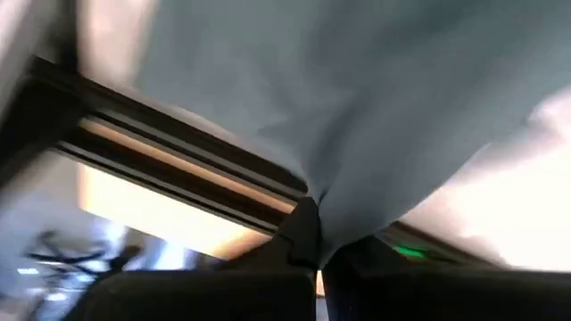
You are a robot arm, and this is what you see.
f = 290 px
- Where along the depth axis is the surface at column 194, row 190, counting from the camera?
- approximately 266 millimeters
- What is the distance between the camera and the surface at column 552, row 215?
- approximately 253 millimeters
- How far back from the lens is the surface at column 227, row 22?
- approximately 170 millimeters
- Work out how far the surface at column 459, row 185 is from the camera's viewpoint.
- approximately 242 millimeters
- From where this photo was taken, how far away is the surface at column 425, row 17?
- approximately 154 millimeters
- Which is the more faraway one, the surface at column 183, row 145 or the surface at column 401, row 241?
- the surface at column 401, row 241
